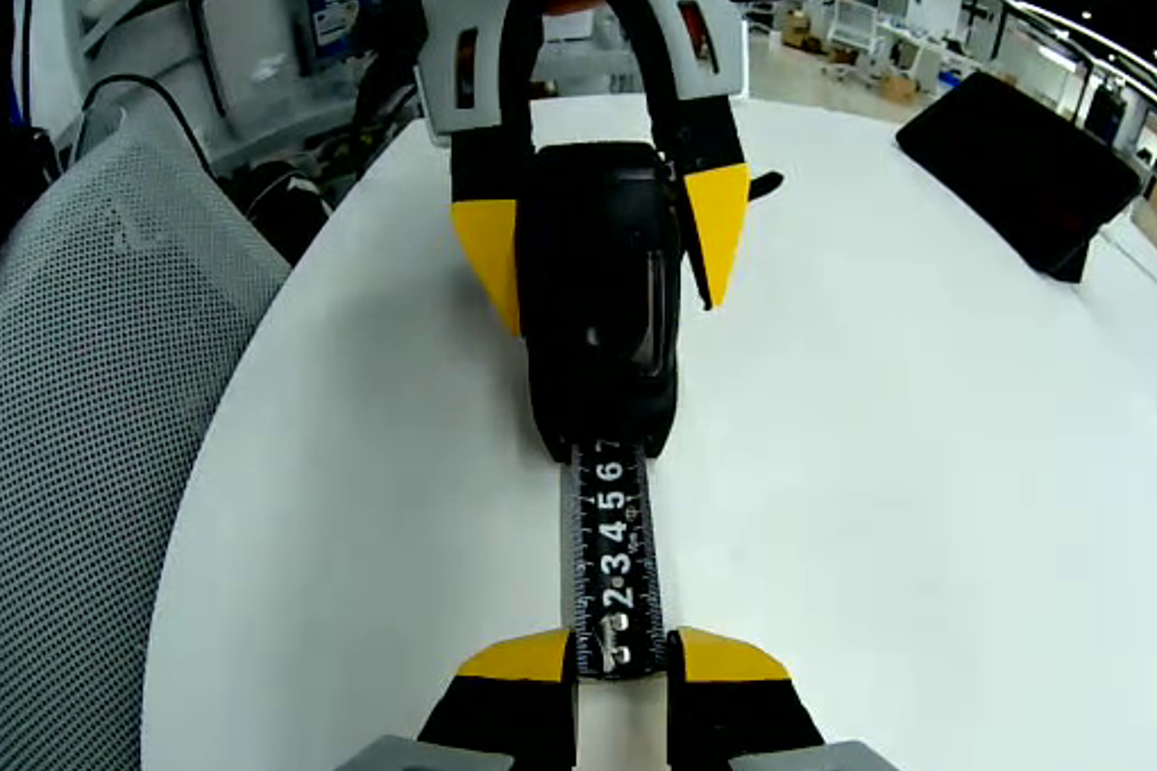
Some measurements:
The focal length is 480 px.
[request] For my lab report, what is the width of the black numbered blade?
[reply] about 2.2 cm
